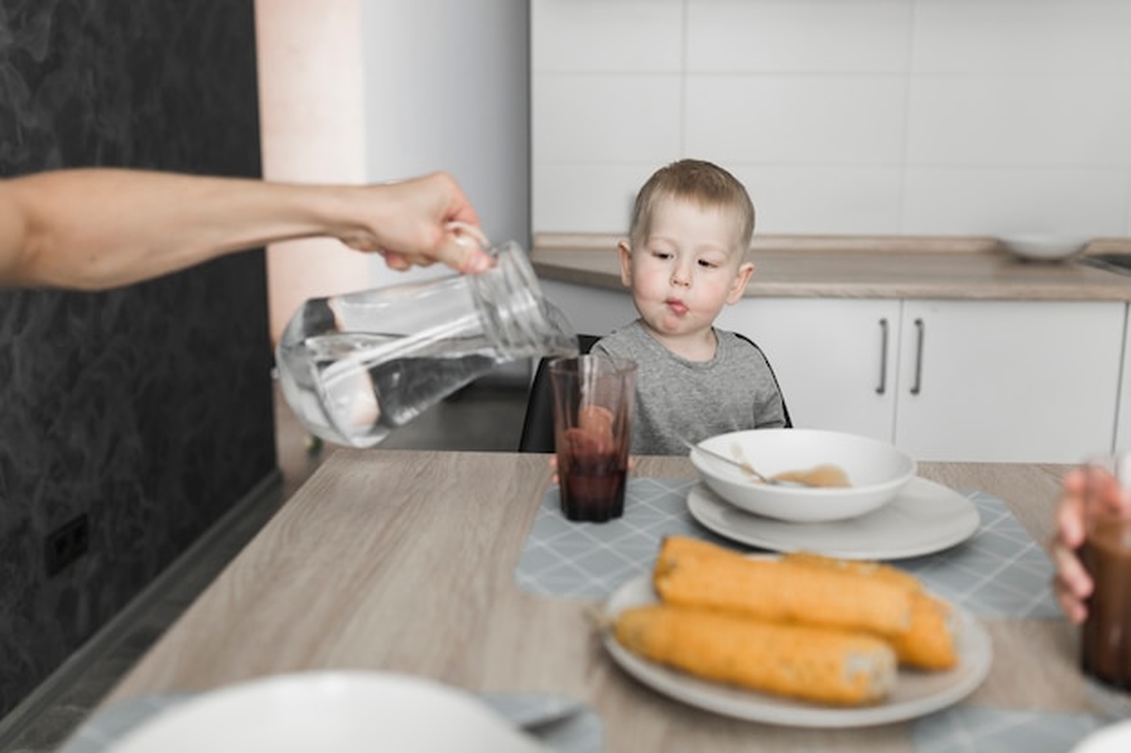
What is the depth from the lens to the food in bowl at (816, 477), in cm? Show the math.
Edge pixels: (772, 477), (849, 477)
True size across the view ≈ 7.3 cm
Apparent size = 849 − 772 = 77 px
Focal length ≈ 1150 px
Depth = focal length × true size ÷ apparent size = 1150 × 7.3 ÷ 77 = 109.0 cm
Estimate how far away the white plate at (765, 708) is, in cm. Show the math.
Edge pixels: (602, 639), (983, 679)
True size across the view ≈ 23.3 cm
Apparent size = √((983 − 602)² + (679 − 639)²) = 383 px
Depth = focal length × true size ÷ apparent size = 1150 × 23.3 ÷ 383 = 70.0 cm
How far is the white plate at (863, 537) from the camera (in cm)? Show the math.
Edge pixels: (699, 523), (980, 515)
True size across the view ≈ 25.1 cm
Apparent size = √((980 − 699)² + (523 − 515)²) = 281 px
Depth = focal length × true size ÷ apparent size = 1150 × 25.1 ÷ 281 = 102.7 cm
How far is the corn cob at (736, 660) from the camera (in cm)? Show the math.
Edge pixels: (610, 633), (895, 676)
True size across the view ≈ 17.3 cm
Apparent size = √((895 − 610)² + (676 − 633)²) = 288 px
Depth = focal length × true size ÷ apparent size = 1150 × 17.3 ÷ 288 = 69.1 cm
